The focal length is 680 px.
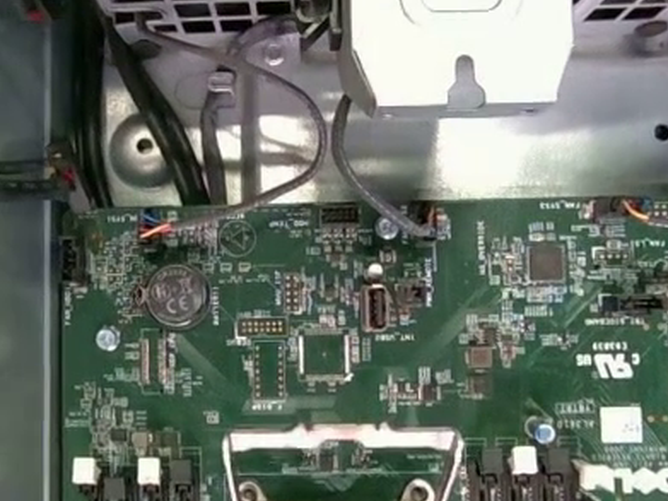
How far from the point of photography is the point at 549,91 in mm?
153

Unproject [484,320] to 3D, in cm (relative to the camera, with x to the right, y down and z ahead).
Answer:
(4.9, 2.3, 22.8)

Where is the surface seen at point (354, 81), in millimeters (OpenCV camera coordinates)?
(4, -39, 158)

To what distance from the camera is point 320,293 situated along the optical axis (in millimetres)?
225

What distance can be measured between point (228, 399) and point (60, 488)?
0.209 feet

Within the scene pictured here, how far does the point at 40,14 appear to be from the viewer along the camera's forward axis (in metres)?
0.183

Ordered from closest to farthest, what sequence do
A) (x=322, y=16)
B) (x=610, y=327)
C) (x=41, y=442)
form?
(x=322, y=16) < (x=41, y=442) < (x=610, y=327)

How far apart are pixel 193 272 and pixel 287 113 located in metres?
0.068

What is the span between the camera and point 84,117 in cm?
23.5

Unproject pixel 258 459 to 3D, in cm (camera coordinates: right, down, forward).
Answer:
(-2.5, 6.9, 22.0)

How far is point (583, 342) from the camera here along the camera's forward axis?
9.05 inches

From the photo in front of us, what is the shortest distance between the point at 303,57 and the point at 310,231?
64 millimetres

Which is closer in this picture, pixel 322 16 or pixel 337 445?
pixel 322 16

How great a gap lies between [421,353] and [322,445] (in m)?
0.044

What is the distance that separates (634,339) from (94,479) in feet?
0.588

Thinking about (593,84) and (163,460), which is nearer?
(163,460)

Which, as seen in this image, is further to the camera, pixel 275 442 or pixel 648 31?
pixel 648 31

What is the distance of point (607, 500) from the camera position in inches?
7.94

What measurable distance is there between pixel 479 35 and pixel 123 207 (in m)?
0.130

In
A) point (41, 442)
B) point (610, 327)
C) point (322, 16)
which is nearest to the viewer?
point (322, 16)

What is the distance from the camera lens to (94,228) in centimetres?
22.2

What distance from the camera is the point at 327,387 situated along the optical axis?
22.3cm

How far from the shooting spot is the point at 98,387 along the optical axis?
0.219 metres
